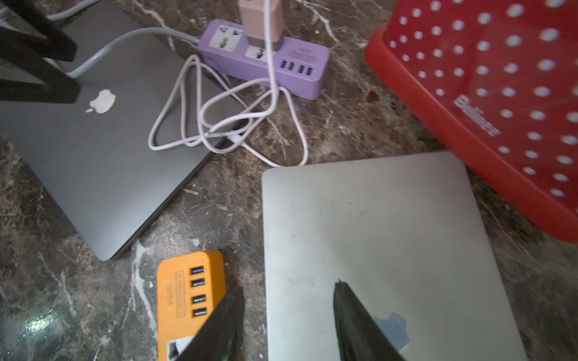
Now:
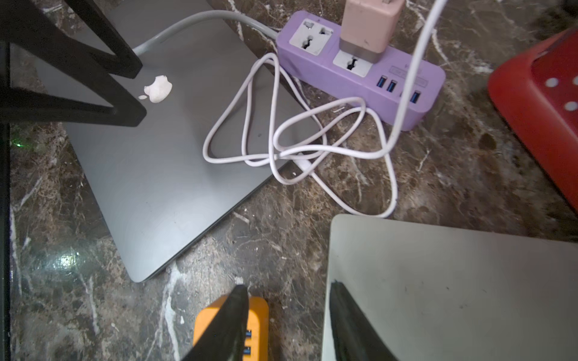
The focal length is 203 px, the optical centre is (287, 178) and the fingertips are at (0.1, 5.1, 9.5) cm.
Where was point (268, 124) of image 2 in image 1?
[196, 107]
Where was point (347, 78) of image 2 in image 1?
[257, 65]
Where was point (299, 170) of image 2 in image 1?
[232, 143]
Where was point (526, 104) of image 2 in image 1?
[385, 63]
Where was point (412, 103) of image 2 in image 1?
[307, 75]
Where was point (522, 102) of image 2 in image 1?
[383, 62]
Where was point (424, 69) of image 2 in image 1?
[314, 49]
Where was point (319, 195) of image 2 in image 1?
[253, 160]
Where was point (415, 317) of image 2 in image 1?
[329, 229]
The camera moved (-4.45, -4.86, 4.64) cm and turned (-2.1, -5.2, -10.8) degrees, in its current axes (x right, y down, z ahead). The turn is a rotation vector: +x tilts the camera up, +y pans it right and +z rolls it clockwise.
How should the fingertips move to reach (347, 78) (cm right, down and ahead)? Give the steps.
In image 1: (257, 65)
Lens distortion: small
Corrected for the turn = (257, 65) rotated by (2.1, 5.2, 10.8) degrees = (298, 54)
Disparity in x = 298 - 347 = -49 px
Pixels from centre = 298 - 287 = 11 px
Depth = (focal length * move right - pixels from centre * move ahead) / disparity = (203 * (-4.45) - 11 * 4.64) / (-49) = (-903.35 - 51.04) / (-49) = -954.39 / (-49) = 19.5 cm
Right of the camera: about 5.7 cm
Down from the camera: about -9.0 cm
Offset = (right, down, depth) - fingertips = (5.7, -9.0, 19.5) - (0.1, 5.1, 9.5) = (5.6, -14.1, 10.0) cm
Would closing now pinch that exact spot? no
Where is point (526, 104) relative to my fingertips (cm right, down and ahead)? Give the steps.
In image 1: (385, 63)
Lens distortion: small
Corrected for the turn = (385, 63) rotated by (2.1, 5.2, 10.8) degrees = (434, 70)
Disparity in x = 434 - 526 = -92 px
Pixels from centre = 434 - 287 = 147 px
Depth = (focal length * move right - pixels from centre * move ahead) / disparity = (203 * (-4.45) - 147 * 4.64) / (-92) = (-903.35 - 682.08) / (-92) = -1585.43 / (-92) = 17.2 cm
Right of the camera: about 20.4 cm
Down from the camera: about -5.9 cm
Offset = (right, down, depth) - fingertips = (20.4, -5.9, 17.2) - (0.1, 5.1, 9.5) = (20.3, -11.0, 7.7) cm
Would closing now pinch that exact spot? no
